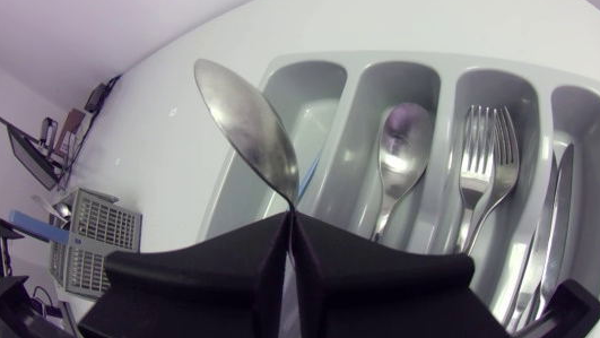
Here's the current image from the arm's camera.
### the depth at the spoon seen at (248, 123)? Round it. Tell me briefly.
The spoon seen at (248, 123) is at a depth of 8 cm.

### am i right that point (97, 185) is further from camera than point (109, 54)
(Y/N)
N.

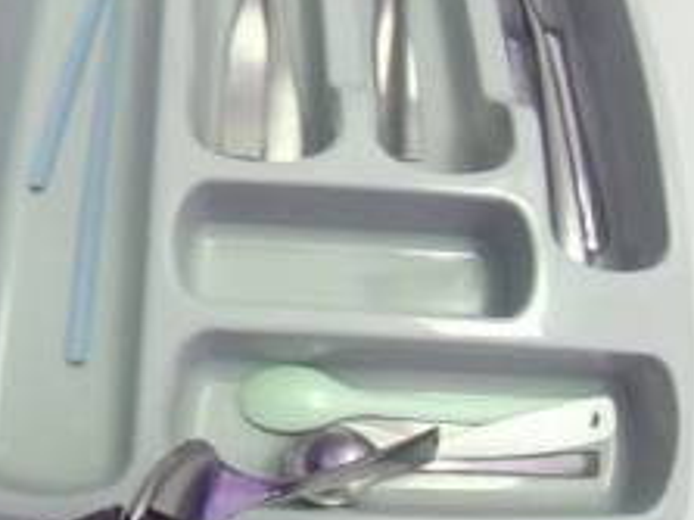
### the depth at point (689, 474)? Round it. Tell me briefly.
Point (689, 474) is at a depth of 24 cm.

